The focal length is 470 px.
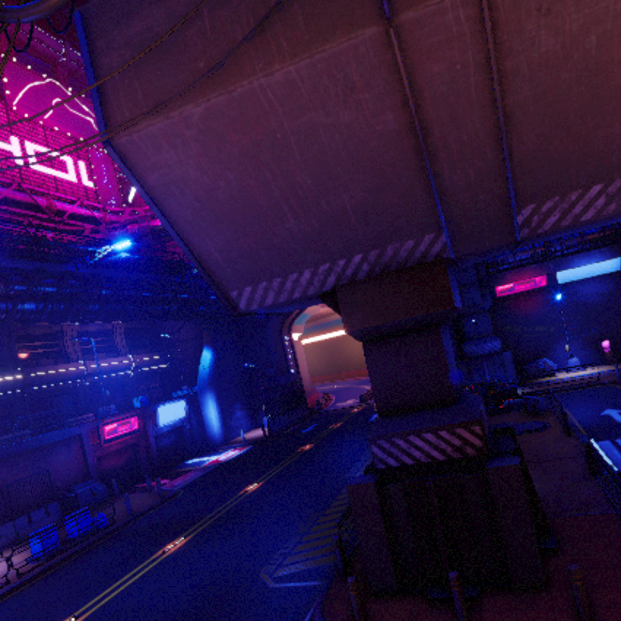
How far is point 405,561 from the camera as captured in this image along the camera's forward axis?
34.4ft

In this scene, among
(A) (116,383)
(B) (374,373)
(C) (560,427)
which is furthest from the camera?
(A) (116,383)

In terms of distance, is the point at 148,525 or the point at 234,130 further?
the point at 148,525

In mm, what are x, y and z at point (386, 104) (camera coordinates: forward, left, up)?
(8527, -1389, 3642)

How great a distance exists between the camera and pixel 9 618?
14938 mm

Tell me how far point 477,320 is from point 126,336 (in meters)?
30.5

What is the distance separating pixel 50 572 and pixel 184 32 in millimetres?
19509

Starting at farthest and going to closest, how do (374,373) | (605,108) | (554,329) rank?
(554,329) → (374,373) → (605,108)

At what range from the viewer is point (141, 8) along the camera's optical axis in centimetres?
942

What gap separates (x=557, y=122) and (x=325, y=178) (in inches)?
173

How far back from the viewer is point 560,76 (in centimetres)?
784

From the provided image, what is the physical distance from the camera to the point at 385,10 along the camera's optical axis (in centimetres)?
765

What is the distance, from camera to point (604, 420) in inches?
821

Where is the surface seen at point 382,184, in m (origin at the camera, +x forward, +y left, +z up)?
(9.58, -1.48, 2.51)

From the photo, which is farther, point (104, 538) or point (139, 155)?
point (104, 538)

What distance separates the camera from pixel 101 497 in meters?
27.3

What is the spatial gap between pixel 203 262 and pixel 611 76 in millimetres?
8903

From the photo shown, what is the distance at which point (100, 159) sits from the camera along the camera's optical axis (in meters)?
43.2

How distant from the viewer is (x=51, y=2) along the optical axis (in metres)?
6.78

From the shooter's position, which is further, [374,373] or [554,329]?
[554,329]

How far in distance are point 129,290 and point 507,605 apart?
2452cm

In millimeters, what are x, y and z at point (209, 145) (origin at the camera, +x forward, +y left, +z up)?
(9478, 1912, 3159)

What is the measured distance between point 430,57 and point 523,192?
3.23 m
